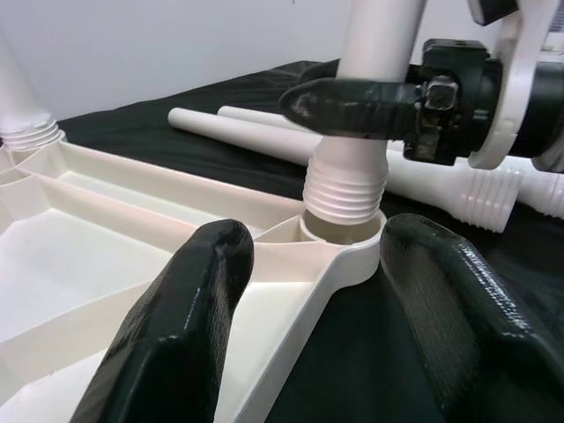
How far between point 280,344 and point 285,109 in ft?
0.348

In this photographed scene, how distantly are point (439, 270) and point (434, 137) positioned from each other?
104 millimetres

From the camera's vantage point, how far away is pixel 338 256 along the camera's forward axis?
0.206 meters

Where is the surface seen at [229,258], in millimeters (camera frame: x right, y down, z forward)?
(-12, 11, 82)

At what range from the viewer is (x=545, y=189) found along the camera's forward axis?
0.909 ft

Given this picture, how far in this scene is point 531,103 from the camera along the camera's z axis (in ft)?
0.471

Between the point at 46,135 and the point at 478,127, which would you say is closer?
the point at 478,127

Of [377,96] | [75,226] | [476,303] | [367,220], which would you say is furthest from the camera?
[75,226]

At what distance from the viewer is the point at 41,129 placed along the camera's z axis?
36.1 centimetres

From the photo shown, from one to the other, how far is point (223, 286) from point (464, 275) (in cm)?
4.7

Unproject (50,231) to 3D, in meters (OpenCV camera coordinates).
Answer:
(-0.191, 0.016, 0.295)

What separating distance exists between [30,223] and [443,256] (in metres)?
0.344

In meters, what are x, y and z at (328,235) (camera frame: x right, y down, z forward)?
(0.027, 0.014, 0.214)

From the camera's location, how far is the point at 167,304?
62 millimetres

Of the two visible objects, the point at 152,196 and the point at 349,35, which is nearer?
the point at 349,35

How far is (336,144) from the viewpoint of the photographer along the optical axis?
19.3 centimetres

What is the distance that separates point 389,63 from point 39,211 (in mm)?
313

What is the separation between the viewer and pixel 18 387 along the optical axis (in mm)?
167

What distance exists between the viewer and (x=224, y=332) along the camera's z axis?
0.076 meters

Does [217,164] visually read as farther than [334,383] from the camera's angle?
Yes

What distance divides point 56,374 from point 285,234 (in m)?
0.140

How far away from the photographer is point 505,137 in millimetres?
147

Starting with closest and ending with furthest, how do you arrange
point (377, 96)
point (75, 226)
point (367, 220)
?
point (377, 96), point (367, 220), point (75, 226)
